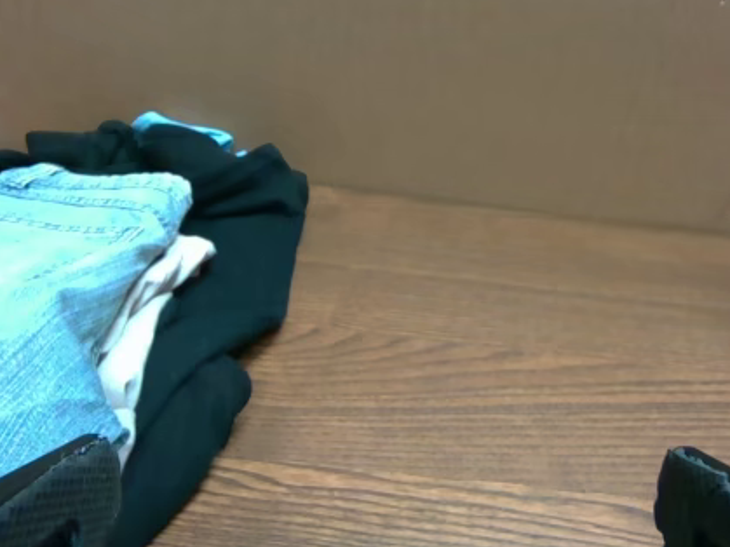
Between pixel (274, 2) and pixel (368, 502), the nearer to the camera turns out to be pixel (368, 502).
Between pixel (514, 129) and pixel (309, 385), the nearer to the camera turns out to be pixel (309, 385).
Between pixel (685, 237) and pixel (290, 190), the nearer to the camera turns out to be pixel (290, 190).
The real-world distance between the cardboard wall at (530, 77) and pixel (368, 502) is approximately 42.9 cm.
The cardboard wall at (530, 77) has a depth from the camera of 54.0 cm.
